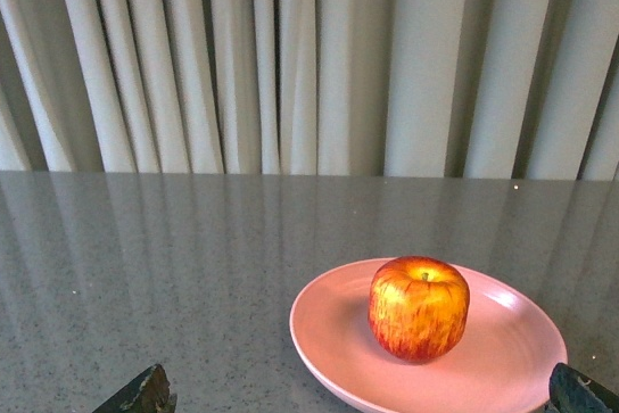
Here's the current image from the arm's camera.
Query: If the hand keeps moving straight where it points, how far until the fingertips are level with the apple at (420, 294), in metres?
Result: Roughly 0.171 metres.
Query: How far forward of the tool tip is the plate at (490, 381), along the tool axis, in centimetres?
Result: 15.6 centimetres more.
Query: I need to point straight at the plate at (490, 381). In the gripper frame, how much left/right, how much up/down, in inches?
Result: Move the gripper 4.6 inches to the right and 5.9 inches down.
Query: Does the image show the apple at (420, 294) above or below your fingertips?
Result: In the image, the apple at (420, 294) is above the fingertips.
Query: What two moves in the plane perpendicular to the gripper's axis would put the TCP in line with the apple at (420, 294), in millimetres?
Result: In gripper coordinates, pointing the fingers straight at the apple at (420, 294) calls for a shift of 63 millimetres to the right and 89 millimetres down.
